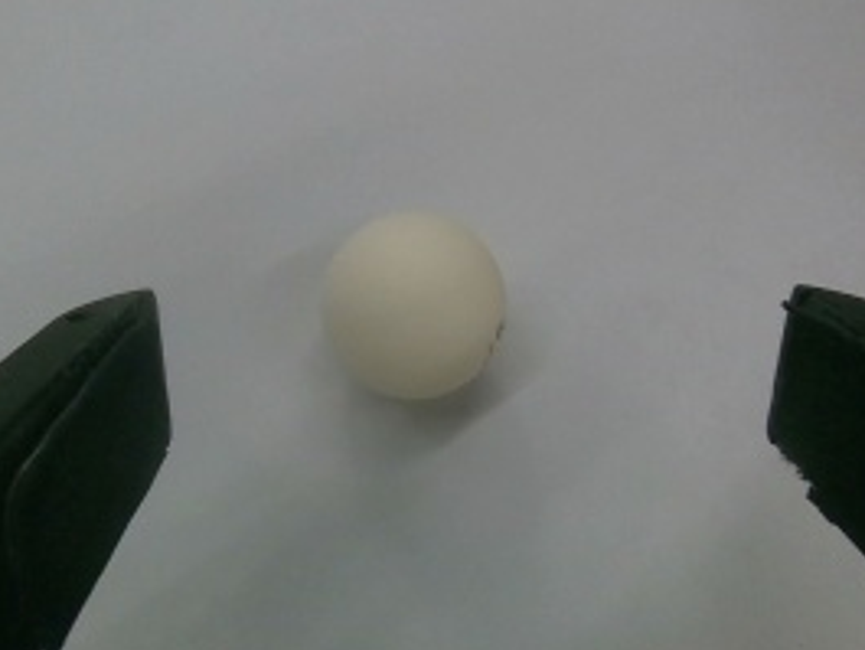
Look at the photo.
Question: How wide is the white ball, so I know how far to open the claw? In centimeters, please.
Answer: About 4cm.

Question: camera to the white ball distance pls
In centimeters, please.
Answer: About 14cm.

